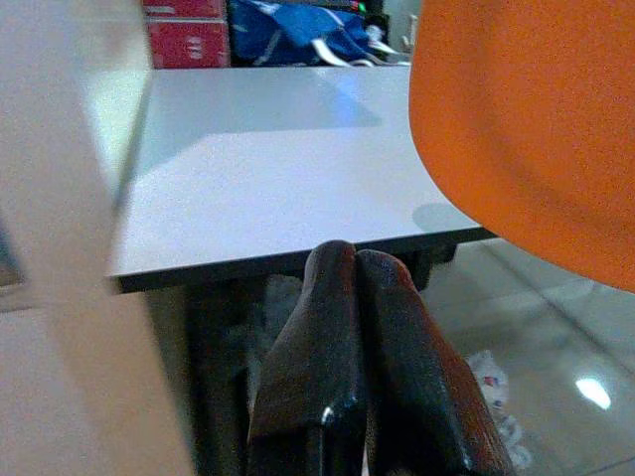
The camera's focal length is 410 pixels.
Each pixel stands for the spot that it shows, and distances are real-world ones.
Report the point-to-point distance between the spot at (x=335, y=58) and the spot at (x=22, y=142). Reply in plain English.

About 84.6 cm.

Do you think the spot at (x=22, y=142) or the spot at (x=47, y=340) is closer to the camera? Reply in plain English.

The spot at (x=22, y=142) is closer to the camera.

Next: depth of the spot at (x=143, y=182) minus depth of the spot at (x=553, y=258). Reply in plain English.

15.0 cm behind.

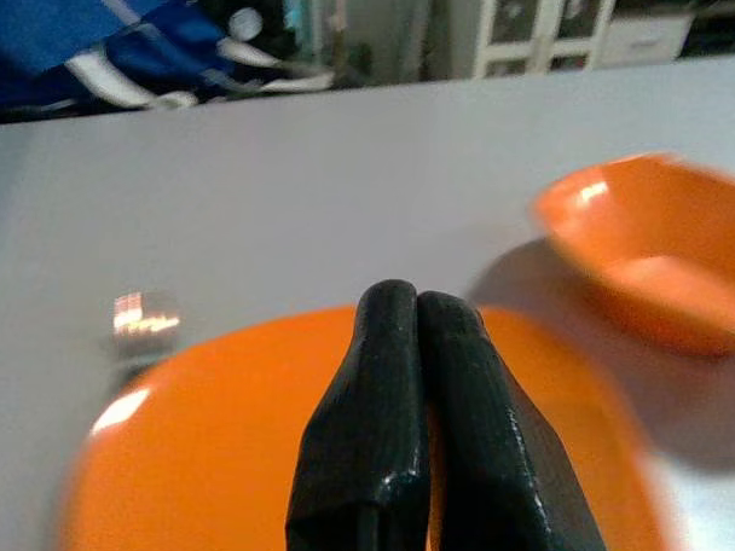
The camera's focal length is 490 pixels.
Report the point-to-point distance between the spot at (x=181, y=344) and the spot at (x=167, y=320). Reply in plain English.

About 1.5 cm.

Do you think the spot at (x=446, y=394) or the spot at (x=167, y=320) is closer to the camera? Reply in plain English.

The spot at (x=446, y=394) is closer to the camera.

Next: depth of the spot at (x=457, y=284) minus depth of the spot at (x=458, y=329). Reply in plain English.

22.3 cm behind.

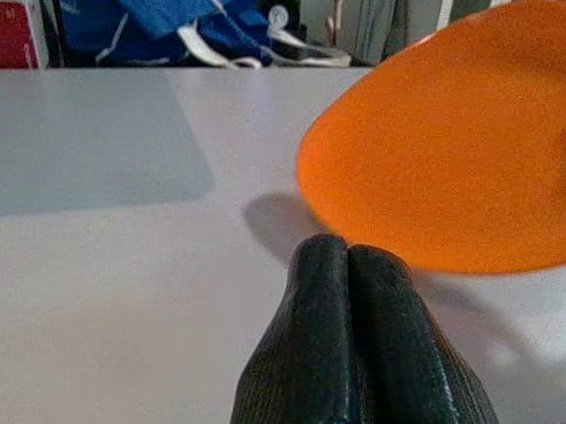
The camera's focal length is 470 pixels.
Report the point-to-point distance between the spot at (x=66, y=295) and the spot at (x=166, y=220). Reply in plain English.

About 10.0 cm.

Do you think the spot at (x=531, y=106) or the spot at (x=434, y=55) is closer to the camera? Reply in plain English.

The spot at (x=531, y=106) is closer to the camera.

